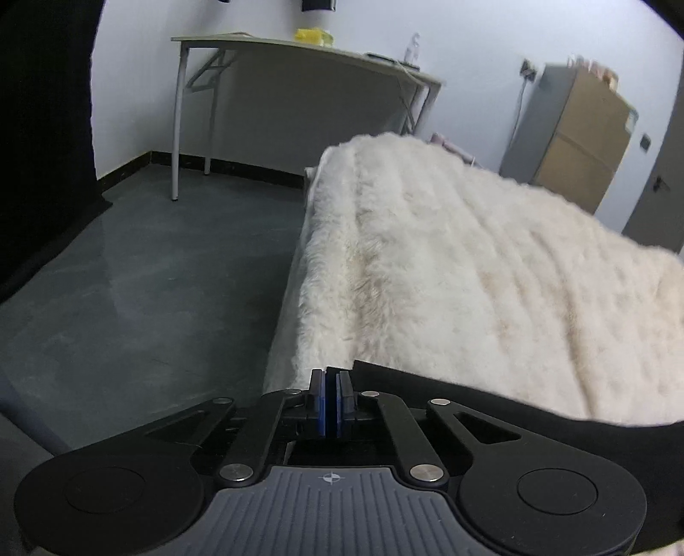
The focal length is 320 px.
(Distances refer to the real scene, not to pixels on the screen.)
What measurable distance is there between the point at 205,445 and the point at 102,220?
1370 millimetres

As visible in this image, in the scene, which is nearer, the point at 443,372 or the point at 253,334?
the point at 443,372

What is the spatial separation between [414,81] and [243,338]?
0.944m

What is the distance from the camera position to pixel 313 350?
0.646 ft

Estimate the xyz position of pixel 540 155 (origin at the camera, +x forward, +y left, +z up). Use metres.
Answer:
(0.979, -0.835, 0.601)

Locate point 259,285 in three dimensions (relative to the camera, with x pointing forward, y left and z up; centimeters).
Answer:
(96.7, 21.8, 6.1)

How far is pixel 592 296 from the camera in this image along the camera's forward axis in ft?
1.055

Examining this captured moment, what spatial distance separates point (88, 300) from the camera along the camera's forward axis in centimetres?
75.5

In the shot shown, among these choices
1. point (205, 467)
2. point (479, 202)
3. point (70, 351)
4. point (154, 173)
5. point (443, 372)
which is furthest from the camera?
point (154, 173)

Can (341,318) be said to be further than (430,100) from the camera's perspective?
No

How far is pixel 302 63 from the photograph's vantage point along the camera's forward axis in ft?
3.687

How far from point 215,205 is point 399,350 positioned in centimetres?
128.4

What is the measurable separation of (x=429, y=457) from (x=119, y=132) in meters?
1.720

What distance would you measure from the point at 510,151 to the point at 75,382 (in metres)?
1.872

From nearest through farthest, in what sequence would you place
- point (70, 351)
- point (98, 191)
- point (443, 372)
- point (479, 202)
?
point (443, 372), point (479, 202), point (70, 351), point (98, 191)

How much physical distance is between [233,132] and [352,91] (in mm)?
607

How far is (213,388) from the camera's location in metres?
0.679

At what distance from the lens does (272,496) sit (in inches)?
2.12

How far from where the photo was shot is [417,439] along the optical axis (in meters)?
0.074

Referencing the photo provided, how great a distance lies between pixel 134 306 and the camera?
78.8cm

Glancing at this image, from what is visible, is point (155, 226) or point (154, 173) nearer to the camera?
point (155, 226)

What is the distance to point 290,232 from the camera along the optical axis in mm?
1234

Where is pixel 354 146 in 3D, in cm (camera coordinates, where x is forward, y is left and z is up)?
(53.3, -4.2, 28.8)
